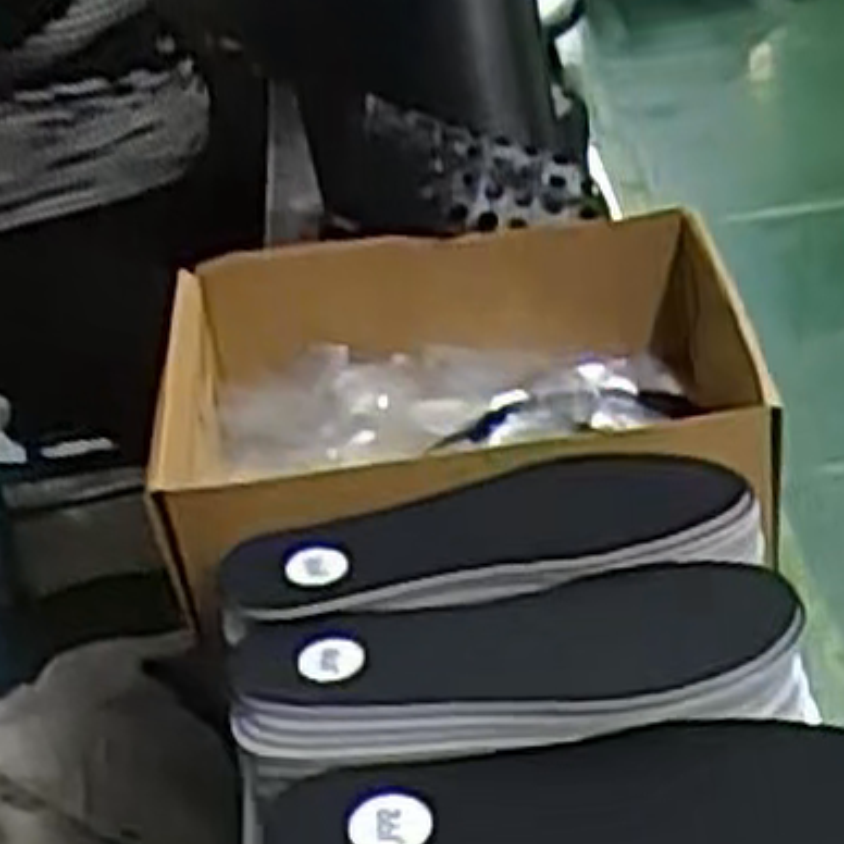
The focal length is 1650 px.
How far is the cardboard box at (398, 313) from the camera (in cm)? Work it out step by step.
Opposite edges: (146, 471), (780, 393)
Physical size ≈ 29.8 cm
Size in the image = sqrt((780 - 146)^2 + (471 - 393)^2) = 639 px
Distance from the camera = focal length * physical size / size in the image = 1650 * 29.8 / 639 = 76.9 cm
